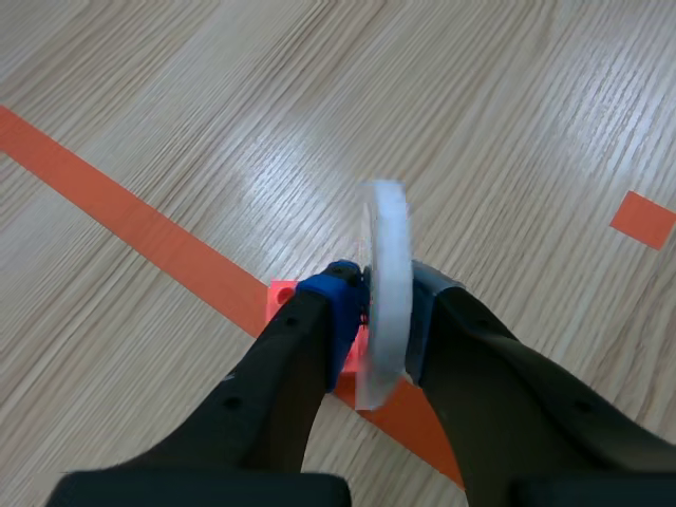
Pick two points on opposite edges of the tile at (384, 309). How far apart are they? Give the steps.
Physical size ≈ 7.6 cm
Opposite edges: (382, 405), (389, 179)
Apparent size = √((389 − 382)² + (405 − 179)²) = 226 px
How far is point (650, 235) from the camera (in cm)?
16.5
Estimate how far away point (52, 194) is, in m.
0.22
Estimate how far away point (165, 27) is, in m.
0.24
